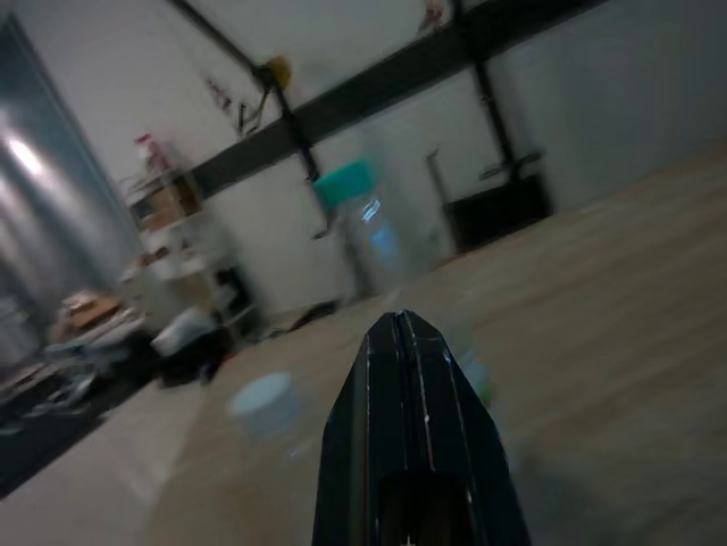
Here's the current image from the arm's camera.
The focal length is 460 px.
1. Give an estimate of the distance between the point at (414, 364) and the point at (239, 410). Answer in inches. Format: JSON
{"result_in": 6.9}
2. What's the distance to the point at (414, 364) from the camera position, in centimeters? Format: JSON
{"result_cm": 8.2}
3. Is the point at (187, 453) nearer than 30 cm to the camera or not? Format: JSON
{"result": false}
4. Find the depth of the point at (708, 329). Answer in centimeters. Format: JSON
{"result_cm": 33.2}
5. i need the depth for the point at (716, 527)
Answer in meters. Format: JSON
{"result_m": 0.207}
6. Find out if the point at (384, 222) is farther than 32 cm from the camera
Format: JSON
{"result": false}
